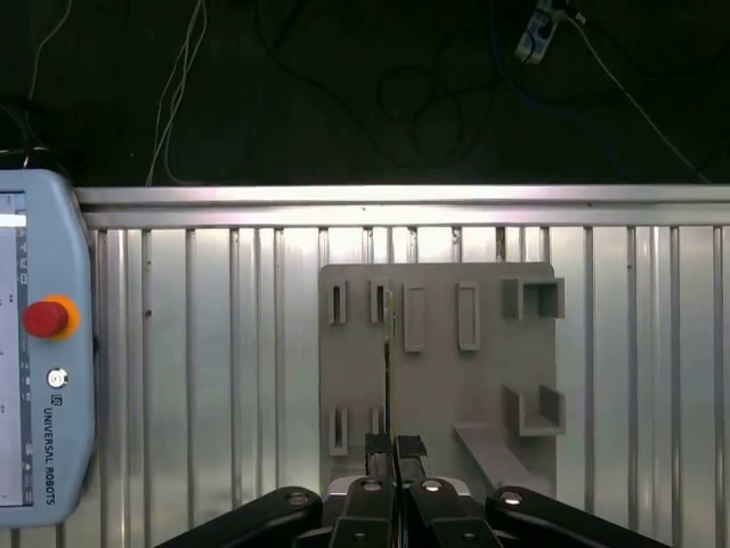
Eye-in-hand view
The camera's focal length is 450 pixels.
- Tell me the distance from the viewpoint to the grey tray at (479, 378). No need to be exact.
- approximately 16 in
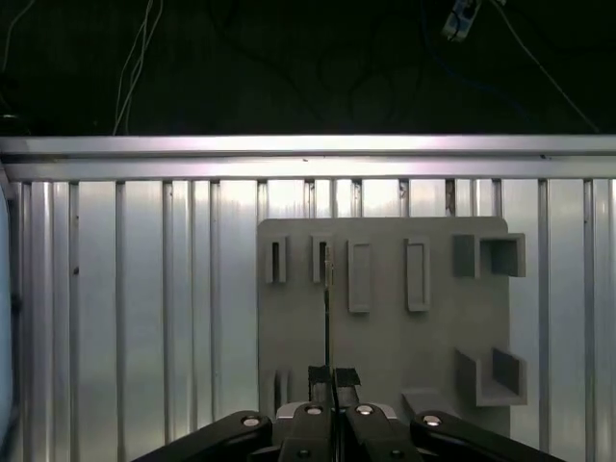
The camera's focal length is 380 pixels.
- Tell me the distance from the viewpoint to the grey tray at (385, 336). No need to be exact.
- approximately 12 in
